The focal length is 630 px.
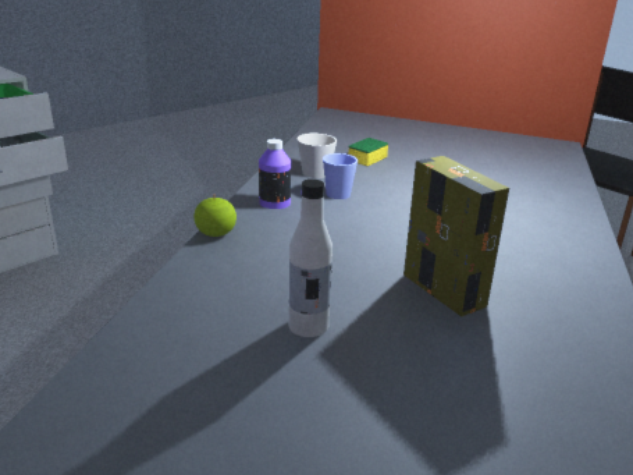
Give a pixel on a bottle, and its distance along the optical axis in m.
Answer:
(310, 265), 0.888 m

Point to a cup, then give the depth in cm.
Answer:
[338, 174], 136.5 cm

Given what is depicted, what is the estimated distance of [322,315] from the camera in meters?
0.933

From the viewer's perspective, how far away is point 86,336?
7.539 feet

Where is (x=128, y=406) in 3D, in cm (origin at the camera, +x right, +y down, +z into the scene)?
(-22.6, 20.6, 81.1)

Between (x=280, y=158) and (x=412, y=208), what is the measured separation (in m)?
0.361

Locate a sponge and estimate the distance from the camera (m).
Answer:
[369,151], 1.573 m

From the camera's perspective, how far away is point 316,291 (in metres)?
0.909

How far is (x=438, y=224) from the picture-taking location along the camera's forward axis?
99.7 centimetres

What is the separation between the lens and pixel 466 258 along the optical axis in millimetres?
955

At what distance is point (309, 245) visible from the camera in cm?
87.8

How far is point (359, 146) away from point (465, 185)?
0.697m

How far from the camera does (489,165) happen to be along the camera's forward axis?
64.74 inches

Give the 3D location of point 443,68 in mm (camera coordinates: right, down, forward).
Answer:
(380, -507, 1889)

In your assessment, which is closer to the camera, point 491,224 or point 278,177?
point 491,224

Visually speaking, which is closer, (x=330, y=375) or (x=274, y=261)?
(x=330, y=375)

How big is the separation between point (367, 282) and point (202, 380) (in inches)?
13.78

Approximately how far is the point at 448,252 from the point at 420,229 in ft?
0.239

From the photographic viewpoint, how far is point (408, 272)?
3.596 feet
